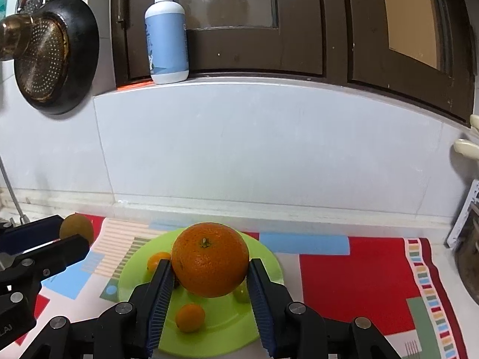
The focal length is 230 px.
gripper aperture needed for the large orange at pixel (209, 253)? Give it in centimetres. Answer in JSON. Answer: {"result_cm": 3.8}
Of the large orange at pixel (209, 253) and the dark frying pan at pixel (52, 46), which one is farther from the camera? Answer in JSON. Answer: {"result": "dark frying pan"}
